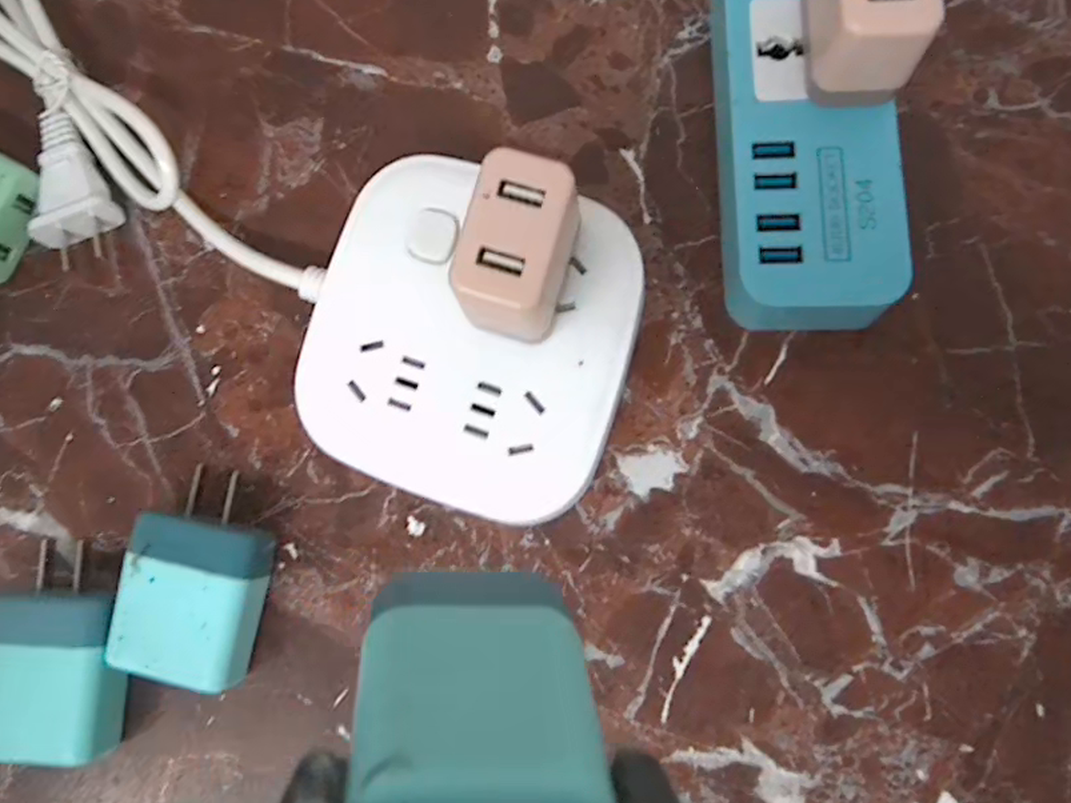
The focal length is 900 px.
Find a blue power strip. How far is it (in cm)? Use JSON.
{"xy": [814, 195], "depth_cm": 27.4}
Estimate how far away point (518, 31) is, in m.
0.335
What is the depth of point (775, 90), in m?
0.283
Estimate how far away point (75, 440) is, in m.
0.322
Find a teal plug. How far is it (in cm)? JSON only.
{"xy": [474, 678], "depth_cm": 9.0}
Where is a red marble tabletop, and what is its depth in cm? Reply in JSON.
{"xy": [1020, 444], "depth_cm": 27.8}
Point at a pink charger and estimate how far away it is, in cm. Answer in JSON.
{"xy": [514, 242], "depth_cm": 23.7}
